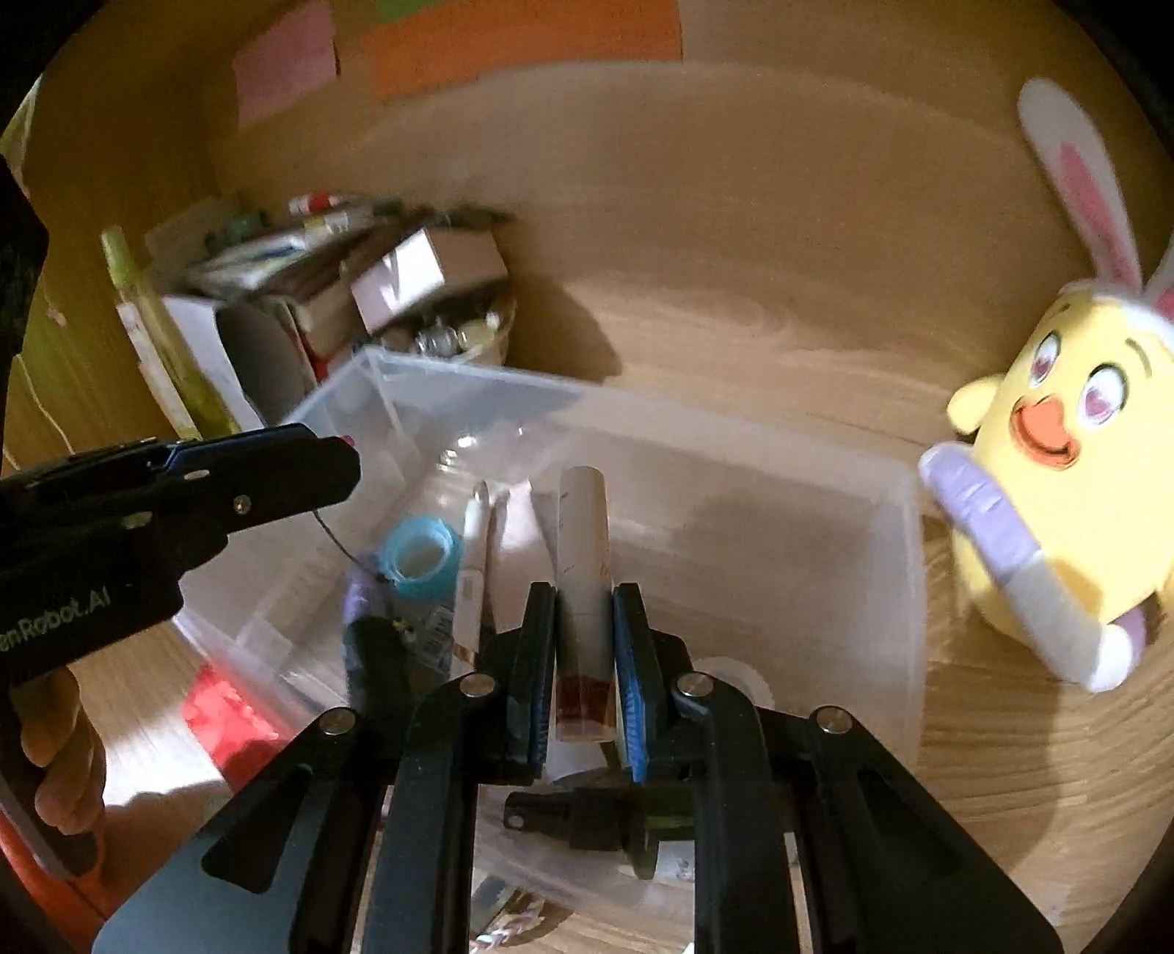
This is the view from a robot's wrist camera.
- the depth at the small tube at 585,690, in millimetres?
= 101
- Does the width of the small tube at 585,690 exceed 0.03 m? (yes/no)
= no
